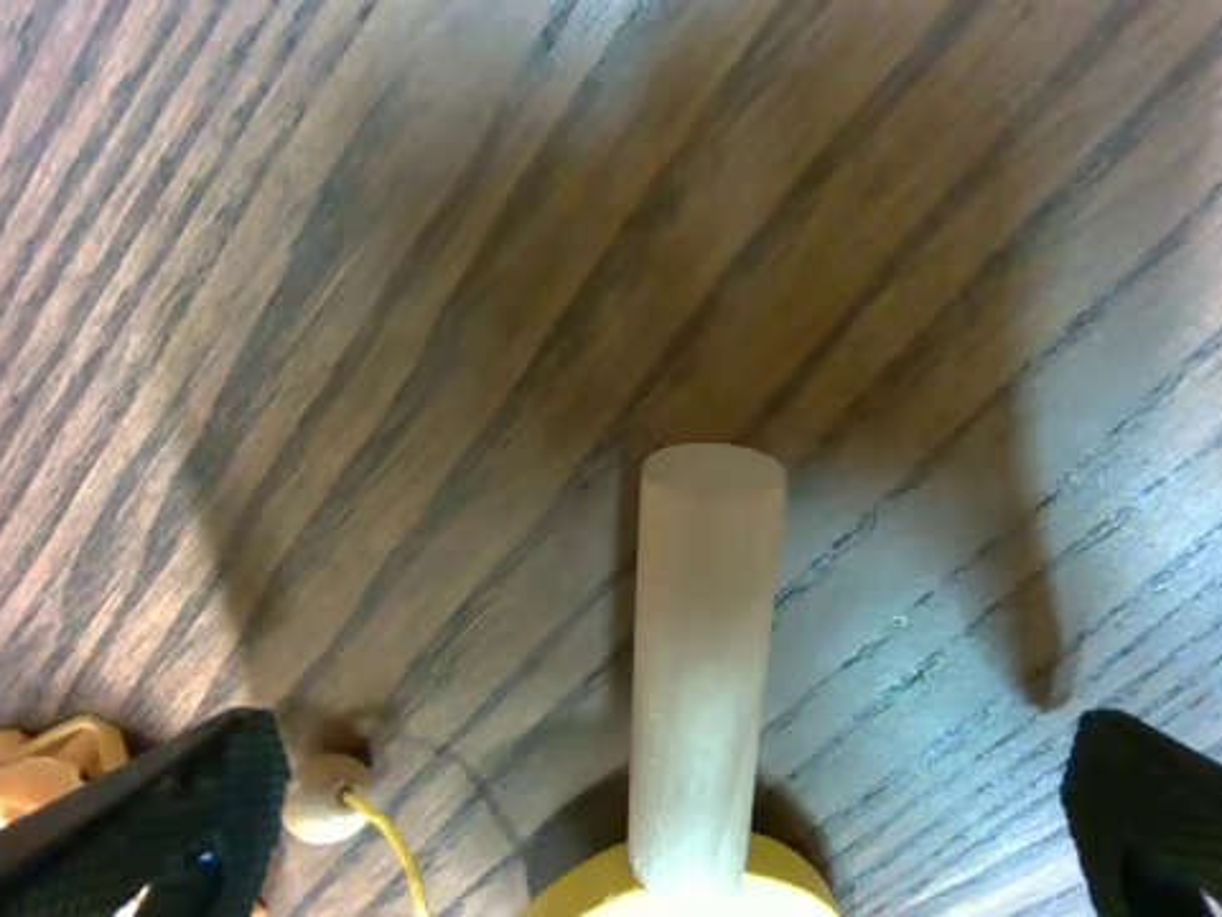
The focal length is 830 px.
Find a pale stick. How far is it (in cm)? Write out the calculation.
Position in the image: (701, 640)
Opposite edges: (634, 667), (764, 675)
Size in the image = sqrt((764 - 634)^2 + (675 - 667)^2) = 130 px
Actual size: about 1.4 cm
Distance = focal length * actual size / size in the image = 830 * 1.4 / 130 = 8.9 cm
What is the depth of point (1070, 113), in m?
0.077
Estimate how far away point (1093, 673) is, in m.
0.101
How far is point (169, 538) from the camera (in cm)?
10.5
